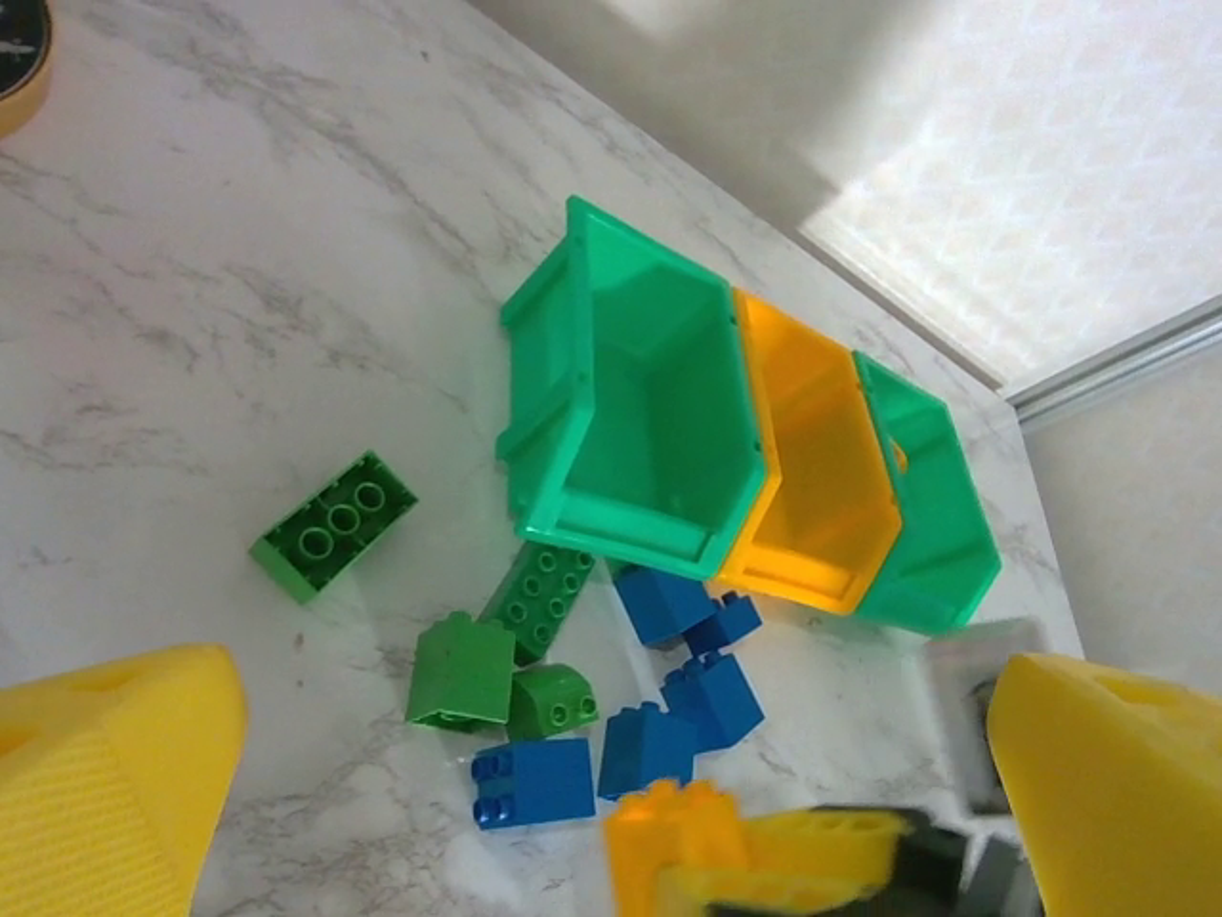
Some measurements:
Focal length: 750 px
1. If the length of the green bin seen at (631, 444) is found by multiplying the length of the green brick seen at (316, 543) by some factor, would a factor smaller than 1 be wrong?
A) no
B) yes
B) yes
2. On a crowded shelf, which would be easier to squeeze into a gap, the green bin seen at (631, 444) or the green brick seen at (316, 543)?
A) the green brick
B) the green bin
A) the green brick
